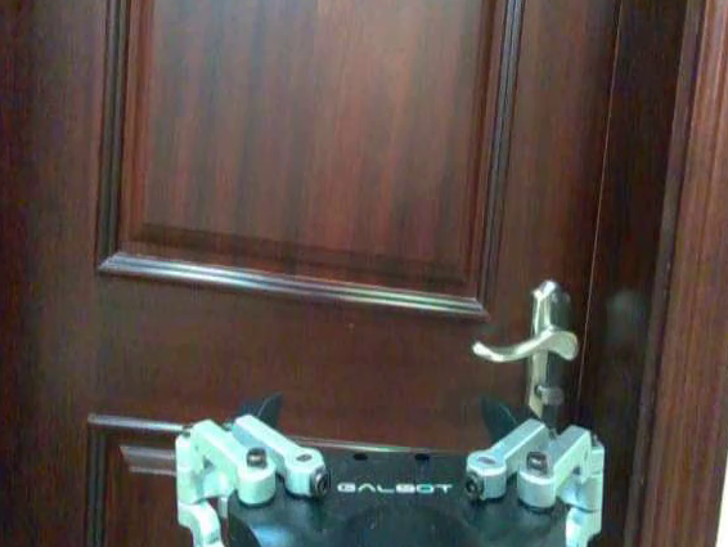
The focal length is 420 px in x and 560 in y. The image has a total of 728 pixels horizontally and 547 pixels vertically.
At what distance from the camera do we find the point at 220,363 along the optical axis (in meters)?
0.518

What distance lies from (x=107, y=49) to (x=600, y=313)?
2.061 ft

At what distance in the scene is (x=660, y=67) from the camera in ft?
1.459

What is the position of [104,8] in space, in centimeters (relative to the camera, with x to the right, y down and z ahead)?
(-30.3, -23.2, 48.7)

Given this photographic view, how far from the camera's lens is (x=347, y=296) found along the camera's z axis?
1.703 ft

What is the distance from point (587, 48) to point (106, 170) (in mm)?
591

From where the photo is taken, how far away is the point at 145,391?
517mm

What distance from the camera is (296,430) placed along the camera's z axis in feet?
1.731

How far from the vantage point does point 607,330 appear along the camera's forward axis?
1.607ft

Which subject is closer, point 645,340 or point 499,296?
point 645,340

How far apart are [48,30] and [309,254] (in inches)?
14.10

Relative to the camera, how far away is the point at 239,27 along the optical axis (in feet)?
1.636

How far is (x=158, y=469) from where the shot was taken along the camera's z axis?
524 millimetres

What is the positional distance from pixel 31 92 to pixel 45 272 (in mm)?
158

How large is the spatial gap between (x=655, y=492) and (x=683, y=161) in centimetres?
24.8

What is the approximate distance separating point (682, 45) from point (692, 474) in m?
0.319

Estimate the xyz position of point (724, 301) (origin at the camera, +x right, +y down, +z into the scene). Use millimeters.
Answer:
(346, 20, 405)

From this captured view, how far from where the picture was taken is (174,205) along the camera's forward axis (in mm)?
506

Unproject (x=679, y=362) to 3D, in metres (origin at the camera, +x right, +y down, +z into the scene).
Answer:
(0.310, 0.065, 0.414)

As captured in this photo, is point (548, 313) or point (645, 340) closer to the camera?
point (645, 340)
